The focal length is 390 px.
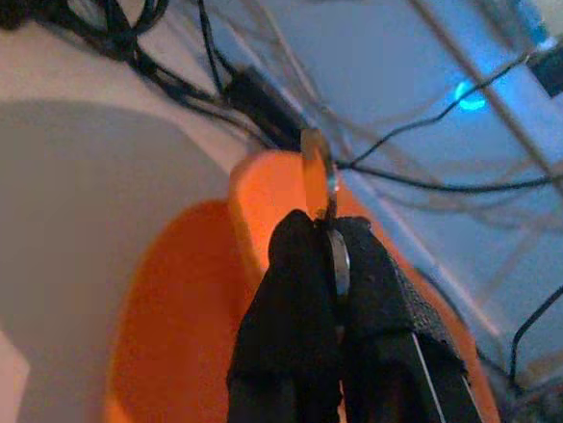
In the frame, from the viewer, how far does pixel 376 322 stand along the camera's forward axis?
6.2cm

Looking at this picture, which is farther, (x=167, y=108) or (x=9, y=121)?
(x=167, y=108)

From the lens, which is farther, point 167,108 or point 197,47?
point 197,47

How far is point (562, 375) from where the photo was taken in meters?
0.49

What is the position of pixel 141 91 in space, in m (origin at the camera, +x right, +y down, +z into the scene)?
(-0.102, -0.088, 0.283)

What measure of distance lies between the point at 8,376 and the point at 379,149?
40.8cm

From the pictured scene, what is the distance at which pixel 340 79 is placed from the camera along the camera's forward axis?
43.8cm

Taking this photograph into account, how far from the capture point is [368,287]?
0.07m

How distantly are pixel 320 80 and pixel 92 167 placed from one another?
0.31 meters

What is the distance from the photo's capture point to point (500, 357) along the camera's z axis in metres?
0.51

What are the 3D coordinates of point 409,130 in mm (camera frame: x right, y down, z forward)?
(146, -92, 436)

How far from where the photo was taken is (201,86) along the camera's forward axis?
37.2 cm

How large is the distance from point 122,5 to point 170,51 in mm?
53

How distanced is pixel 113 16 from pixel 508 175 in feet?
1.39

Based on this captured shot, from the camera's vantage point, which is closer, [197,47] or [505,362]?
[197,47]

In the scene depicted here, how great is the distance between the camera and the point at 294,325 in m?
0.06

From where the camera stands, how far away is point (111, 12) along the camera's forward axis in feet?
0.94
